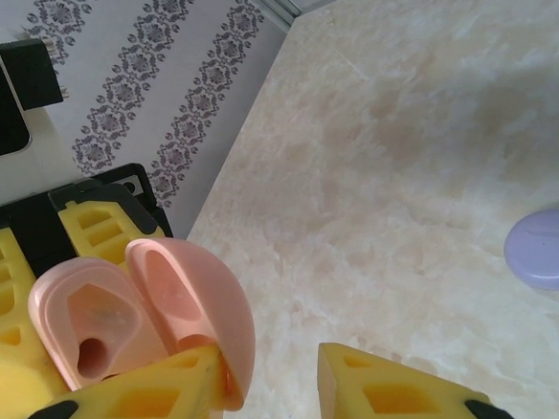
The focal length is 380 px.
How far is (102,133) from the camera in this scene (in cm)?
66.5

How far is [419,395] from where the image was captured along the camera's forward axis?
68 millimetres

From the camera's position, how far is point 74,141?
64.6 cm

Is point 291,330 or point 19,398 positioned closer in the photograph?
point 19,398

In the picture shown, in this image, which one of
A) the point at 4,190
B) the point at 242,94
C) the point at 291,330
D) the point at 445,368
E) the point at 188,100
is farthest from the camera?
the point at 242,94

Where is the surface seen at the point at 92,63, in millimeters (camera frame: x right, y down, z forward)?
(-319, -249, 636)

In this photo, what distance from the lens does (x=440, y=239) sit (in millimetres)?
299

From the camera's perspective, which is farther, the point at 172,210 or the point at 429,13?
the point at 172,210

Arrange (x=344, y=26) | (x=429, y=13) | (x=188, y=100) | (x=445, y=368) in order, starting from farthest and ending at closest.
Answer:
(x=188, y=100)
(x=344, y=26)
(x=429, y=13)
(x=445, y=368)

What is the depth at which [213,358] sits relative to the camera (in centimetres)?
8.0

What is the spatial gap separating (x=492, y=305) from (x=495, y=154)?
11.8cm

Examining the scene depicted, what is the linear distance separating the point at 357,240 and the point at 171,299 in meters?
0.294

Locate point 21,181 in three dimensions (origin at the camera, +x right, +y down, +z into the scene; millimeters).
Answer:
(-103, -11, 147)

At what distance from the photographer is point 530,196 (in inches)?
10.24

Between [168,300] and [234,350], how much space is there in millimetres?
21

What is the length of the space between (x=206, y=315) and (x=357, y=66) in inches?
18.65

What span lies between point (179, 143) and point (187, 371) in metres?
0.705

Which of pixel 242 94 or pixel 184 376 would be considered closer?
pixel 184 376

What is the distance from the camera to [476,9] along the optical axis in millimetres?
372

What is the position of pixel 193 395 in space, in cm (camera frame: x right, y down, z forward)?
(-1.5, 3.3, 6.5)

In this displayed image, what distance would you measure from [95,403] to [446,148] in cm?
33.4

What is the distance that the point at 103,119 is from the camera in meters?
0.662

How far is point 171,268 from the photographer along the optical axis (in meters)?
0.089
